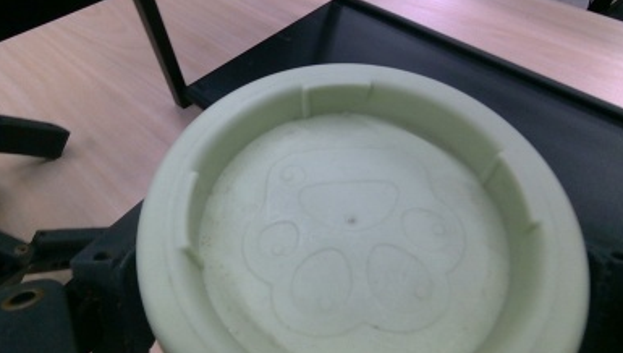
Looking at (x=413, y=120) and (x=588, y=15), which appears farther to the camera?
(x=588, y=15)

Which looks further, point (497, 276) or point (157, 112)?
point (157, 112)

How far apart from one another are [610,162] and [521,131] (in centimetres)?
5.7

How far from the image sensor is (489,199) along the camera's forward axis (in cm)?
7.7

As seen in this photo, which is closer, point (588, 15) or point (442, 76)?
point (442, 76)

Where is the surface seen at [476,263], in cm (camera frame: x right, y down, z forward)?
(3.2, 1.7, 6.8)

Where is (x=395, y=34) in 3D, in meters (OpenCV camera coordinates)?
(0.076, -0.129, 0.320)

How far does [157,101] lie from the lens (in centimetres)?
28.2

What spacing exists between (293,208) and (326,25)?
29.4 cm

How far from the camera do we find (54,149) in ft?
0.78

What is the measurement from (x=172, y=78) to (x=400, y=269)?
0.772ft

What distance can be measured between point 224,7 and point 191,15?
35 millimetres

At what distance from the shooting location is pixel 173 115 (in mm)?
272

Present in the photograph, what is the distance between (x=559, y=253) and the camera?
6.2 centimetres

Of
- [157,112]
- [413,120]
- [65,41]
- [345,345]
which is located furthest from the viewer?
[65,41]

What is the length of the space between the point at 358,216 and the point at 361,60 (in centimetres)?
24.9

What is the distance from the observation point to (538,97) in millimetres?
271

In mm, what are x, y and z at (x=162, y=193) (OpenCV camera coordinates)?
(-30, 3, 70)

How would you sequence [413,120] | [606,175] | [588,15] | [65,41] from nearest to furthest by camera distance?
[413,120] → [606,175] → [65,41] → [588,15]

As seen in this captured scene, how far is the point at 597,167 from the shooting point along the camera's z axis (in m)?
0.23

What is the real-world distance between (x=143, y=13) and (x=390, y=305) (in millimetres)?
223

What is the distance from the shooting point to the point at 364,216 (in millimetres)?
74

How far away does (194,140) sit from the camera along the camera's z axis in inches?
3.06
